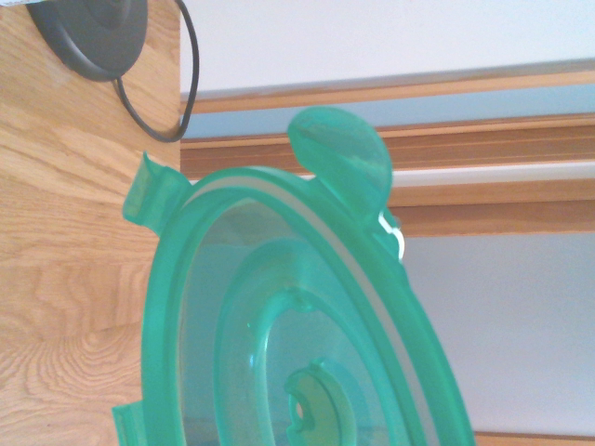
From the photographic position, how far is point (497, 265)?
2352 mm

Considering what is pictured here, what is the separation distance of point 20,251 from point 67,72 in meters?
0.148

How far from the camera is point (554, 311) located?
2.294 meters

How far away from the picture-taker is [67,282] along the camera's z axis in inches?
17.34

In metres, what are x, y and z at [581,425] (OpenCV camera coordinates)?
(1.123, 0.825, 2.258)

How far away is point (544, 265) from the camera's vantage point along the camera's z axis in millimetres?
2310

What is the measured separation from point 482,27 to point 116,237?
641 mm

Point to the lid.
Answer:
(278, 325)

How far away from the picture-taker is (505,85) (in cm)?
99.1

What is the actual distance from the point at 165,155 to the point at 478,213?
1983 millimetres

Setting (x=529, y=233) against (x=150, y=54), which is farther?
(x=529, y=233)

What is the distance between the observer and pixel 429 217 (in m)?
2.414

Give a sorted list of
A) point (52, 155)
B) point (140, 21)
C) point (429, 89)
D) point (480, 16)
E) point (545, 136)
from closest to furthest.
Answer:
point (52, 155) → point (140, 21) → point (480, 16) → point (429, 89) → point (545, 136)

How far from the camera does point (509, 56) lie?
3.023ft

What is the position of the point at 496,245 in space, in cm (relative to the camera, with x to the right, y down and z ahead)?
(82.3, 11.6, 235.7)

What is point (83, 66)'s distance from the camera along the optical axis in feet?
1.463

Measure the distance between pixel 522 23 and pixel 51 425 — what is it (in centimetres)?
80.6

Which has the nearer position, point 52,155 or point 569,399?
point 52,155
